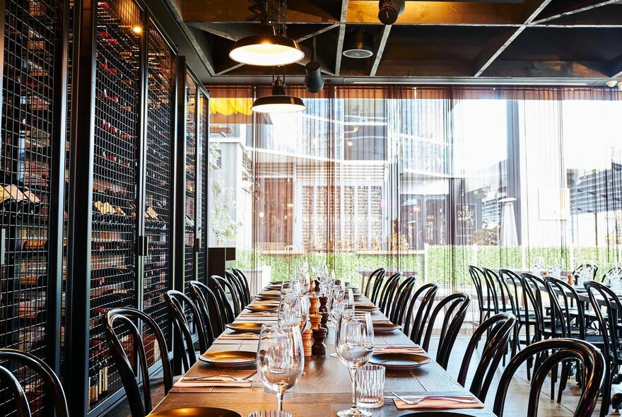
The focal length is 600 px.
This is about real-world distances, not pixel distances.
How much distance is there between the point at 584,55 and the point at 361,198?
3216mm

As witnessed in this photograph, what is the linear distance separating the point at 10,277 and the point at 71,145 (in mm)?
934

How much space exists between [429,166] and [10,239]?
5.88 meters

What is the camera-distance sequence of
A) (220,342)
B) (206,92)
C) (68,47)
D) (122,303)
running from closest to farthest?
(220,342) → (68,47) → (122,303) → (206,92)

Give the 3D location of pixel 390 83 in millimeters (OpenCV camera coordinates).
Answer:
(1020, -1610, 7723)

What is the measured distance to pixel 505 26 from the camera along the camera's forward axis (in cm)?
574

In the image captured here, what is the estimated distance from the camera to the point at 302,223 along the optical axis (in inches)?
304

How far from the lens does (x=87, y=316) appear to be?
3473 mm

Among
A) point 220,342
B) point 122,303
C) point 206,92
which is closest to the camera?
point 220,342

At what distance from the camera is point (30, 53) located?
2.92 metres

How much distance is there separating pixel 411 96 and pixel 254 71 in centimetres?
210

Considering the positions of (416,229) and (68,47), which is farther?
(416,229)

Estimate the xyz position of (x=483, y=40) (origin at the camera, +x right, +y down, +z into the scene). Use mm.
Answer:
(2099, -2039, 7309)

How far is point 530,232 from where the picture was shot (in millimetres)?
7824

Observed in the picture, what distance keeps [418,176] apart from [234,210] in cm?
241

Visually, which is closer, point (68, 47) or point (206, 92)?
point (68, 47)

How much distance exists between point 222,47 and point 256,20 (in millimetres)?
2183

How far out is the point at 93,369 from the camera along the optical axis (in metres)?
3.74

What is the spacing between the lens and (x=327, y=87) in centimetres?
783

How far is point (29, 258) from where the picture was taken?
115 inches

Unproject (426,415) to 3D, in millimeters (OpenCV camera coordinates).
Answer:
(294, 526, 1531)

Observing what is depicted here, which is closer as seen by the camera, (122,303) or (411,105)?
(122,303)

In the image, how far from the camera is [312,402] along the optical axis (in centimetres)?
171
